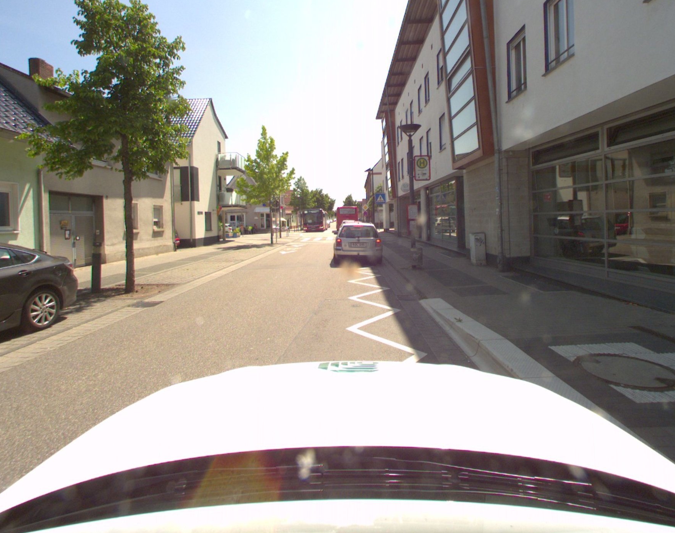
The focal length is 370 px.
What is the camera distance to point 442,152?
1537cm

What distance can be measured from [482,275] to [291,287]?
479cm

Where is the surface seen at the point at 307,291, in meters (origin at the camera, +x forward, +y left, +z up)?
(8.16, 0.63, -0.50)

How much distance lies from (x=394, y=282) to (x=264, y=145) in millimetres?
19418

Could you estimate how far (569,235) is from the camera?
818cm

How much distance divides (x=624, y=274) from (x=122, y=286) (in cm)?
1131

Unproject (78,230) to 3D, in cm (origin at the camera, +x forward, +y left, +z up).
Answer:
(1435, 990, 139)

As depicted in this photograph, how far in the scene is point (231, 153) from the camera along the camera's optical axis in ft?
94.8

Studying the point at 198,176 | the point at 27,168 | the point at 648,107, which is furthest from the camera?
the point at 198,176

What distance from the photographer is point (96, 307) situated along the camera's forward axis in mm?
7151

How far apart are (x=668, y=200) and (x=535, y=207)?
138 inches

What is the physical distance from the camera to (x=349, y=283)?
8917 mm

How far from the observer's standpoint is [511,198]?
379 inches

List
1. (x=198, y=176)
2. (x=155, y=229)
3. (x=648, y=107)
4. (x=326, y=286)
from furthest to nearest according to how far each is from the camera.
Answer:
(x=198, y=176) → (x=155, y=229) → (x=326, y=286) → (x=648, y=107)

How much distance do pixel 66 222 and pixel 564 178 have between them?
16460 millimetres

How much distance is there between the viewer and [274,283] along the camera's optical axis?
30.3 ft

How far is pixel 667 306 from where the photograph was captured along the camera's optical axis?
5.12 metres

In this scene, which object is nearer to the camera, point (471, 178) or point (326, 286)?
point (326, 286)

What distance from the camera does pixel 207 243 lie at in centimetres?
2697

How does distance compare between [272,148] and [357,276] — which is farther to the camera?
[272,148]

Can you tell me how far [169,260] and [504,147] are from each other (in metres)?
14.0

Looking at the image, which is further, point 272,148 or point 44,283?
point 272,148

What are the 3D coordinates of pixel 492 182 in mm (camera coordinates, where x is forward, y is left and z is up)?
(10360, -4438, 2371)
